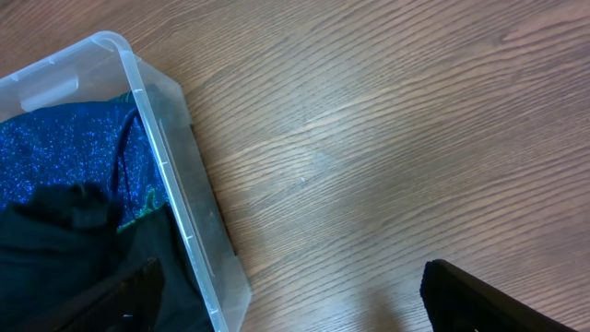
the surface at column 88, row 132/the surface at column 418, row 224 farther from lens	the surface at column 418, row 224
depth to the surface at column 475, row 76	379mm
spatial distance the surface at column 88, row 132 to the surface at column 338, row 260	351mm
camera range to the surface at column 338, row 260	417mm
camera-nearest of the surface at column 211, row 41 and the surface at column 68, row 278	the surface at column 68, row 278
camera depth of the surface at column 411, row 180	397mm
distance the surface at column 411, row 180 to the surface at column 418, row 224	60mm
